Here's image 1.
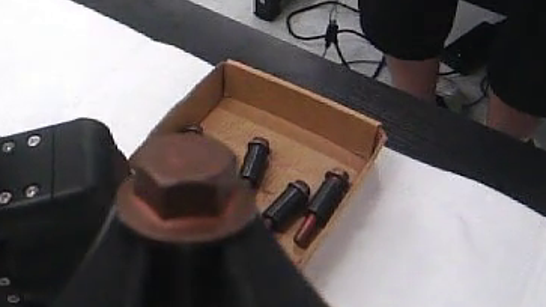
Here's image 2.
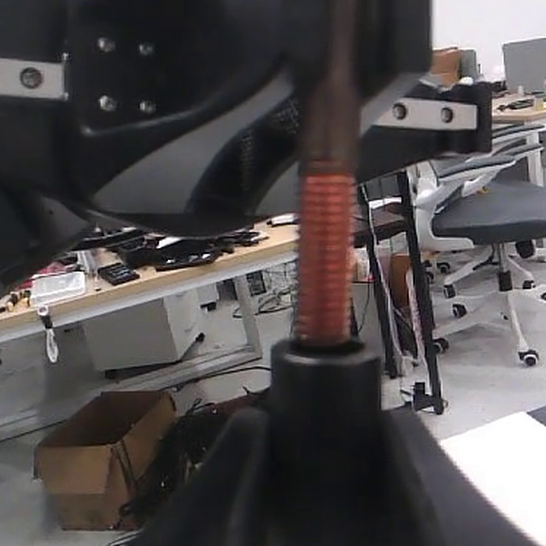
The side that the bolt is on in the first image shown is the left.
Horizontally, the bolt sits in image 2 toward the left.
